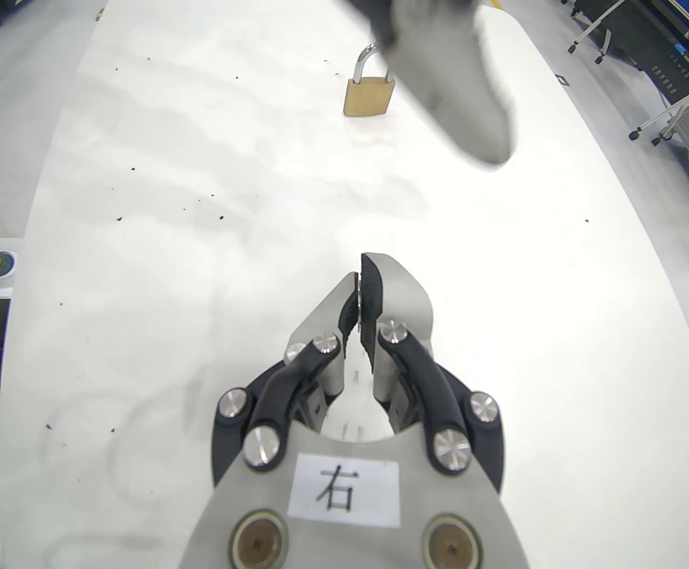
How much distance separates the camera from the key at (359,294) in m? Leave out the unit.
0.105

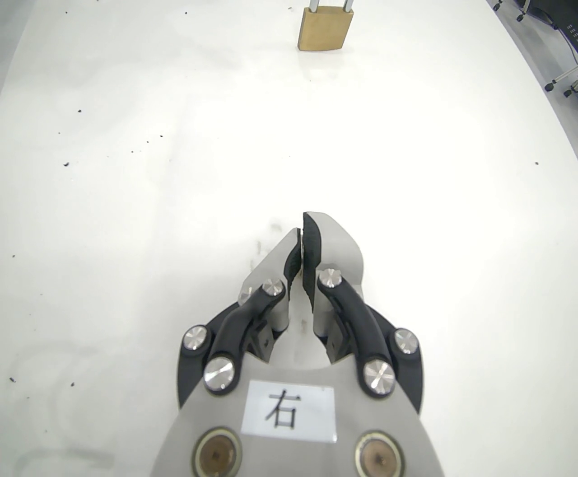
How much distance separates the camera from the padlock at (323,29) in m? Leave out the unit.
0.185

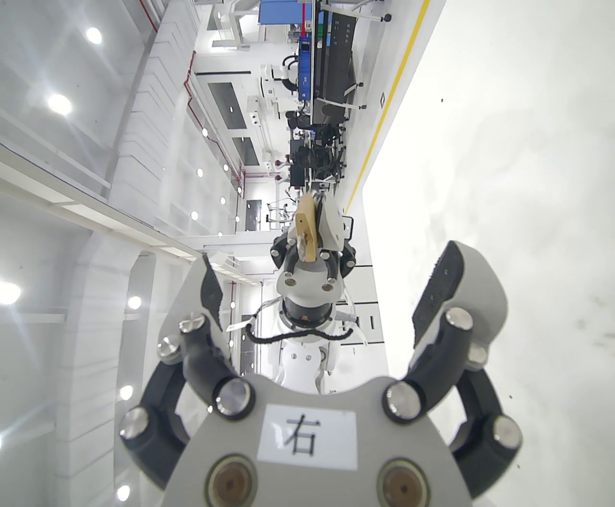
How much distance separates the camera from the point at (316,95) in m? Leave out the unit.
3.050

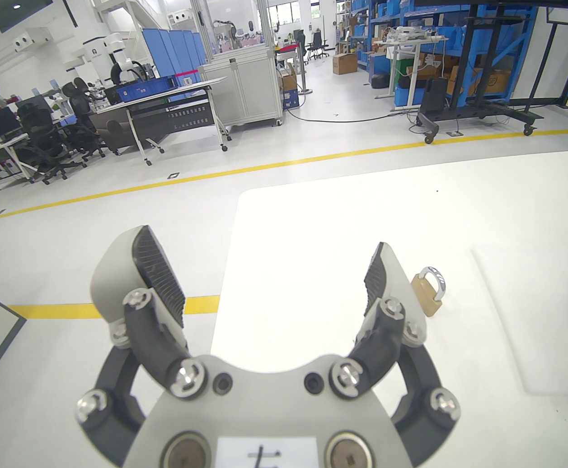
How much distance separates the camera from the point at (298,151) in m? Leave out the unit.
2.337

